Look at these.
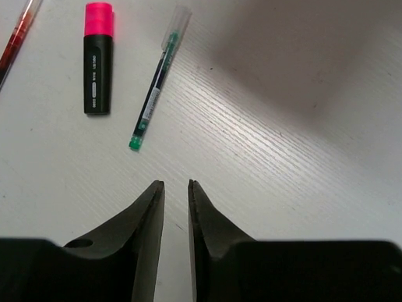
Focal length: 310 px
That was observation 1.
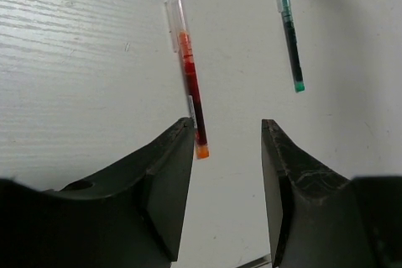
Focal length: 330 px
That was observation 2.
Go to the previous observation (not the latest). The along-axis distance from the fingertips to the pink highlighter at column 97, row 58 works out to 16 centimetres.
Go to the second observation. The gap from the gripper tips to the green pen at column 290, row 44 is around 26 centimetres.
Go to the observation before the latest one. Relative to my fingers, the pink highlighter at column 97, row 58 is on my left.
